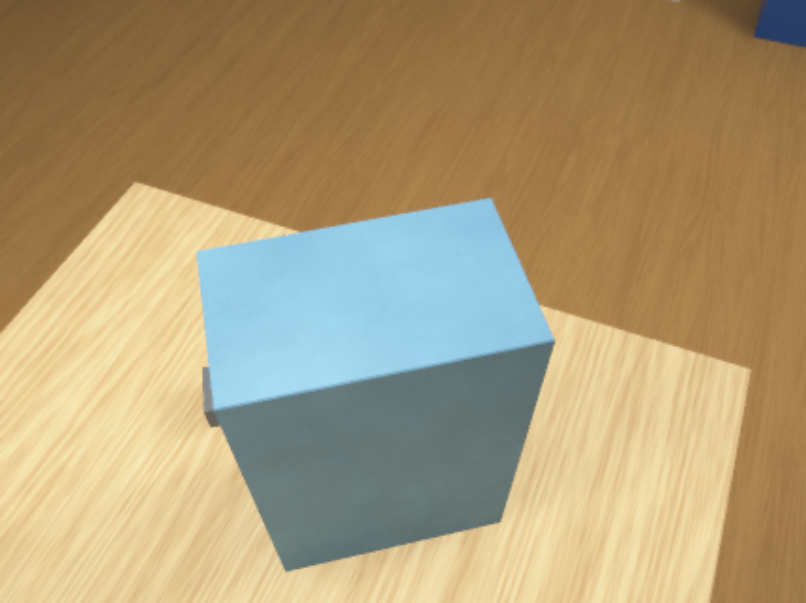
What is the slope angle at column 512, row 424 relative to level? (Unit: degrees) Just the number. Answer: 90
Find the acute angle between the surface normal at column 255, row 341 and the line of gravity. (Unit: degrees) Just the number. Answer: 0
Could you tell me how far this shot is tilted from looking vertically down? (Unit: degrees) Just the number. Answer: 39
